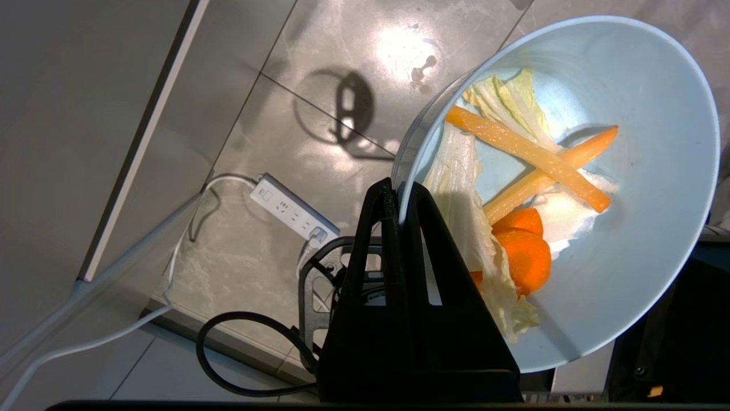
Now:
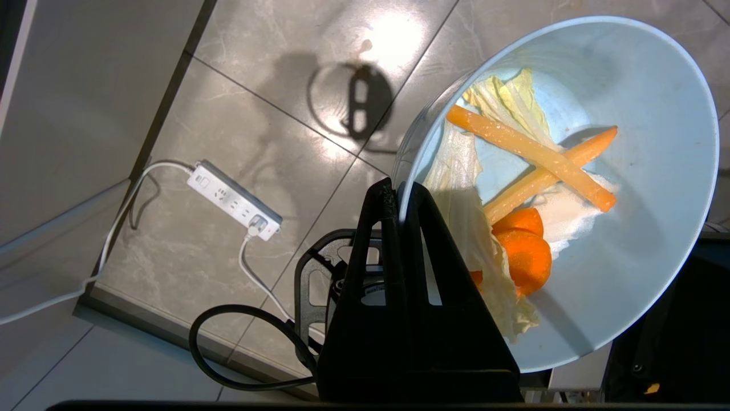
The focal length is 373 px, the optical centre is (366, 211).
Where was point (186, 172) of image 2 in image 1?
[248, 185]
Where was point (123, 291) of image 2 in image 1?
[177, 303]
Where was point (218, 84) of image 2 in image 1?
[283, 100]
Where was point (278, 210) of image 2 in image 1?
[336, 222]
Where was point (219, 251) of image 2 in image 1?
[275, 262]
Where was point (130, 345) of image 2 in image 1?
[189, 356]
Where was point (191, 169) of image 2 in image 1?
[254, 182]
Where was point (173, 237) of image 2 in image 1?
[231, 249]
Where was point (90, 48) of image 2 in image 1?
[209, 72]
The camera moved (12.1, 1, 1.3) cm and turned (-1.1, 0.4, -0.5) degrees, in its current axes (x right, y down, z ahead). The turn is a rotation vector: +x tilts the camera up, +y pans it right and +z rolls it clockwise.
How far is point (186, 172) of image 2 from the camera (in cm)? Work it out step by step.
Match in image 1: (248, 185)
Lens distortion: small
With the camera's turn undone = (248, 185) rotated by (1.1, -0.4, 0.5) degrees = (245, 177)
Parallax in x = 245 - 186 = 59 px
Pixels from centre = 245 - 366 = -121 px
Depth = (focal length * move right - pixels from centre * move ahead) / parallax = (373 * 12.1 - (-121) * 1.3) / 59 = (4513.3 - (-157.3)) / 59 = 4670.6 / 59 = 79.2 cm
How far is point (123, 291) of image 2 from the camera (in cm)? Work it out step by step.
Match in image 1: (177, 303)
Lens distortion: small
With the camera's turn undone = (177, 303) rotated by (1.1, -0.4, 0.5) degrees = (174, 294)
Parallax in x = 174 - 123 = 51 px
Pixels from centre = 174 - 366 = -192 px
Depth = (focal length * move right - pixels from centre * move ahead) / parallax = (373 * 12.1 - (-192) * 1.3) / 51 = (4513.3 - (-249.6)) / 51 = 4762.9 / 51 = 93.4 cm
